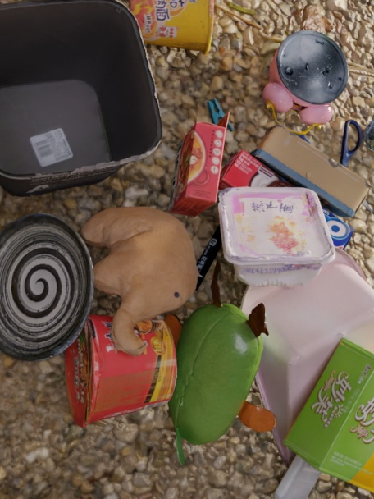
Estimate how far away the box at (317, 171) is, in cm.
108.3
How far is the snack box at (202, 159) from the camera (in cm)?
101.9
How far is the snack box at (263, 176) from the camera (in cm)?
108.4
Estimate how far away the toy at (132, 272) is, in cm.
93.5
